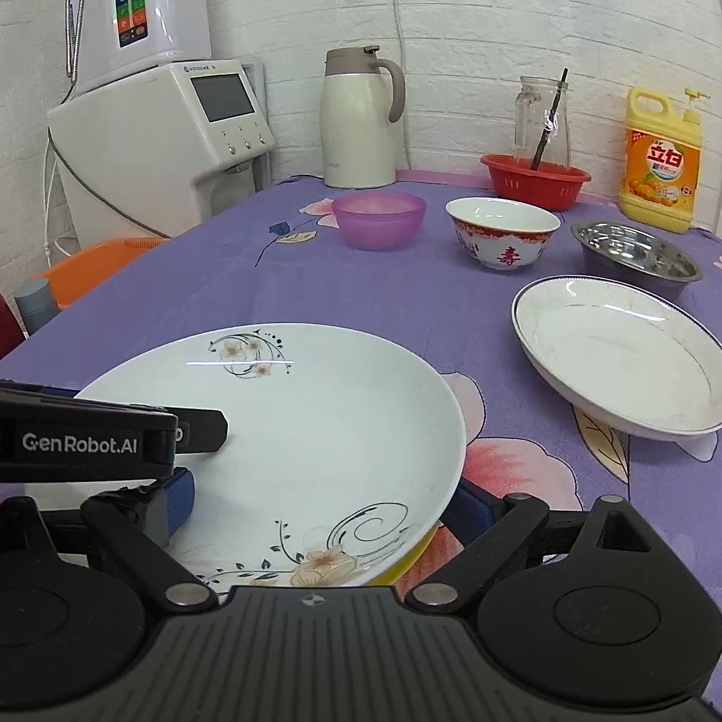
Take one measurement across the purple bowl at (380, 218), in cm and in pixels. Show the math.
True size ≈ 8.8 cm
Edge pixels: (336, 220), (423, 220)
Size in pixels = 423 − 336 = 87 px
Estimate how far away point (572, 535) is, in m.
0.077
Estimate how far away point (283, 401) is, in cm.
18.7
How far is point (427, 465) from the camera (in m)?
0.136
